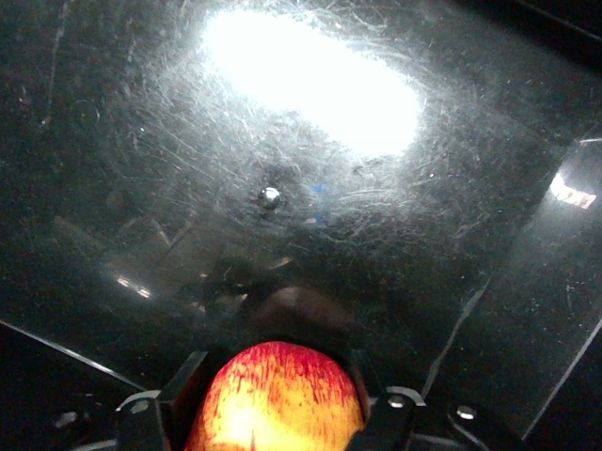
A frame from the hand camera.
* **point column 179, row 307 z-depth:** 0.164 meters
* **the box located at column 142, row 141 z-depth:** 0.154 meters
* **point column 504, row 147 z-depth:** 0.145 meters
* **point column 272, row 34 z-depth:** 0.143 meters
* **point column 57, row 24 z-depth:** 0.149 meters
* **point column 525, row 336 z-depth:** 0.156 meters
